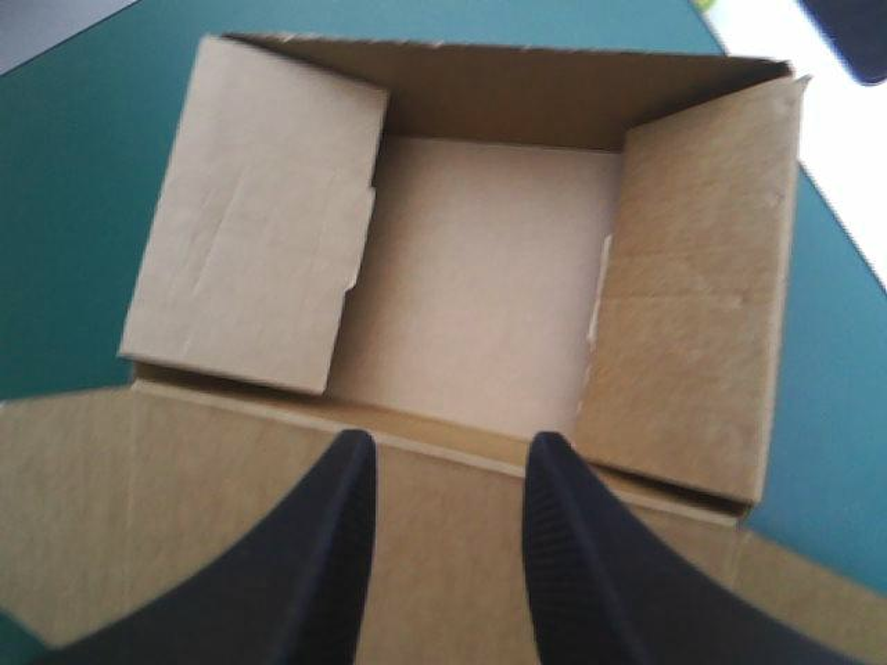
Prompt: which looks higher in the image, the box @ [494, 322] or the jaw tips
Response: The box @ [494, 322] is higher in the image.

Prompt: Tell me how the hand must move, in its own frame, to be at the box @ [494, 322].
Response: Go 3 cm to the right, 8 cm down and 27 cm forward.

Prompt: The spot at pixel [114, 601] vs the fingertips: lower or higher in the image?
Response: In the image, the spot at pixel [114, 601] appears lower than the fingertips.

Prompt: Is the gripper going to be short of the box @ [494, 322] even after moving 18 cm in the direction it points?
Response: Yes.

